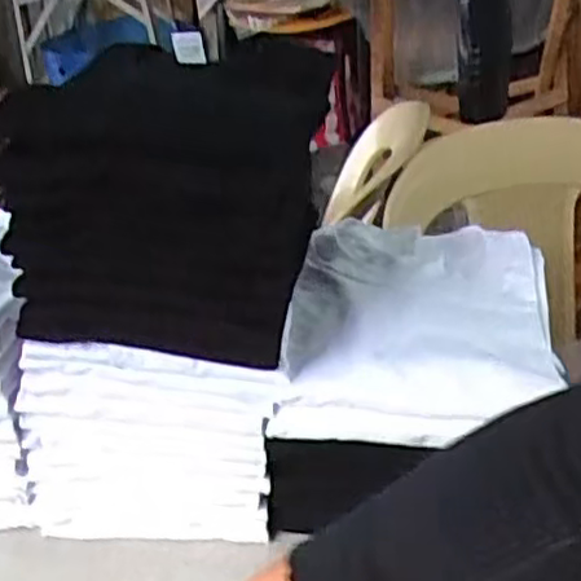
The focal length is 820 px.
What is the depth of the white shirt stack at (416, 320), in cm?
70.2
